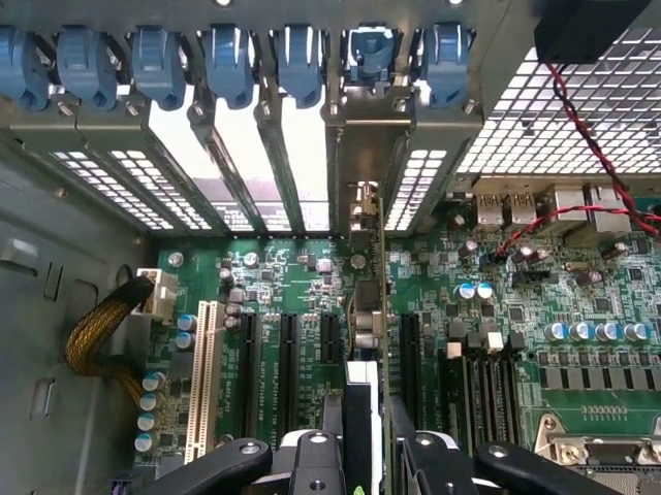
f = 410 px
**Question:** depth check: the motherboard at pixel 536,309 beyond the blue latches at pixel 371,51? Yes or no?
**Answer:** Yes.

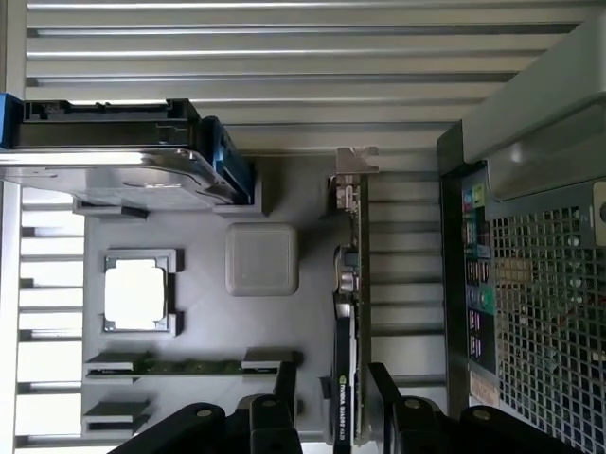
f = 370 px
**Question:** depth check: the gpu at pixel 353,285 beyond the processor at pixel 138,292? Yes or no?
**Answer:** No.

